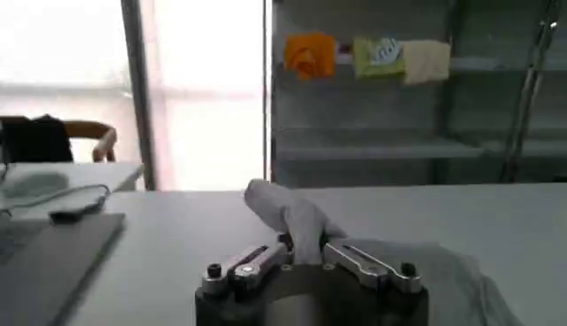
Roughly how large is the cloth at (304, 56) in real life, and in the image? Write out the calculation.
Real size ~ 18.0 cm
Edge pixels: (284, 56), (334, 56)
Size in pixels = 334 - 284 = 50 px
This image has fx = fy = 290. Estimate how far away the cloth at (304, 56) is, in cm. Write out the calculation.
Depth = focal length * real size / size in pixels = 290 * 18.0 / 50 = 104.4 cm
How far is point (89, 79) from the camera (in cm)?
157.6
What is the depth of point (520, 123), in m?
1.115
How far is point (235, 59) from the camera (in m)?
1.566
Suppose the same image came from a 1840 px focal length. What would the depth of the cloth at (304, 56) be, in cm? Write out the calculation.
Depth = focal length * real size / size in pixels = 1840 * 18.0 / 50 = 662.4 cm
